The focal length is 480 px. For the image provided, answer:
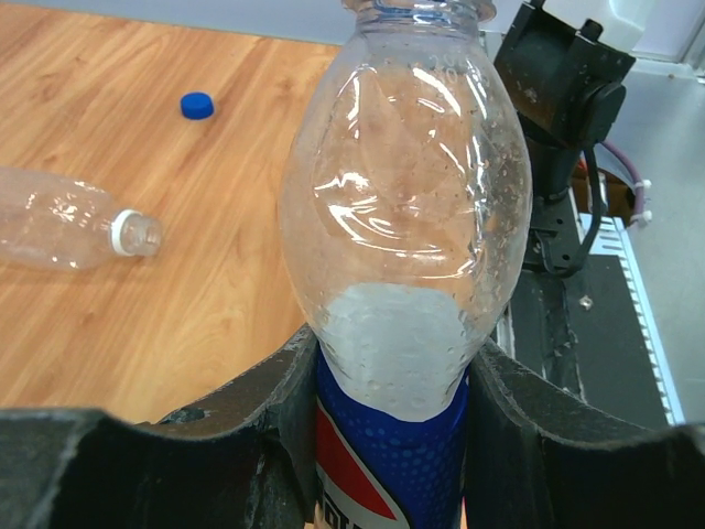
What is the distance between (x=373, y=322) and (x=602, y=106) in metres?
0.296

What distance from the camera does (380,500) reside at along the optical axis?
0.103 meters

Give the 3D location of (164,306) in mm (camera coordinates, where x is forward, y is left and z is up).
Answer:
(336, 127, -29)

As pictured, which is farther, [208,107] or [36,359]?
[208,107]

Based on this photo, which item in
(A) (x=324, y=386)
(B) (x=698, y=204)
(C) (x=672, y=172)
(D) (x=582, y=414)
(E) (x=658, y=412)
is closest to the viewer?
(D) (x=582, y=414)

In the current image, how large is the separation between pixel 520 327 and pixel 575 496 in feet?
0.956

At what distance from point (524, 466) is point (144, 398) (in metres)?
0.273

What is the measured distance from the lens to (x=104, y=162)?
16.97 inches

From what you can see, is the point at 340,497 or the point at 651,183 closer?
the point at 340,497

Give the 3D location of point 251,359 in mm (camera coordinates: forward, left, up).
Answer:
(312, 64, -61)

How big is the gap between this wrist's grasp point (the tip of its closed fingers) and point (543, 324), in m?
0.220

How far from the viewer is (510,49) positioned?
0.324 metres

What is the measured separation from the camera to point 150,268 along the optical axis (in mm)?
358

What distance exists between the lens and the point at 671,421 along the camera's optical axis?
0.922 ft

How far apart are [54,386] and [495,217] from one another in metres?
0.302

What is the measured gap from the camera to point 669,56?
588 millimetres

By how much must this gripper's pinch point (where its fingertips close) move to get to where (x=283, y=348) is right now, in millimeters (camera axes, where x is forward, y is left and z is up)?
(-34, 29, -1)

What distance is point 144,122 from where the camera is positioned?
0.469m

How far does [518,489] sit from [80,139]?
1.596ft

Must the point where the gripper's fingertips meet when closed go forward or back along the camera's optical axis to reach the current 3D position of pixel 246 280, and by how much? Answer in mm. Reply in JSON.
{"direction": "forward", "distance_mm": 203}

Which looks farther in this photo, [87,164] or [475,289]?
[87,164]

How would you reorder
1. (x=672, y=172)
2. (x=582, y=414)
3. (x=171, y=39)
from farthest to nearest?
(x=171, y=39)
(x=672, y=172)
(x=582, y=414)

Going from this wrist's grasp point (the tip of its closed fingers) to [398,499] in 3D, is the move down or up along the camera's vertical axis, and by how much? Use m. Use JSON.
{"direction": "down", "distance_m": 0.032}

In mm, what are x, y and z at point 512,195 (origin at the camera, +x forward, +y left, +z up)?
(95, -33, 14)

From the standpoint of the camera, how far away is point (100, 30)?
58.1cm

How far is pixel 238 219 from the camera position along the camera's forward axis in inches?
15.35

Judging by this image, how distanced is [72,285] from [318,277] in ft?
1.034
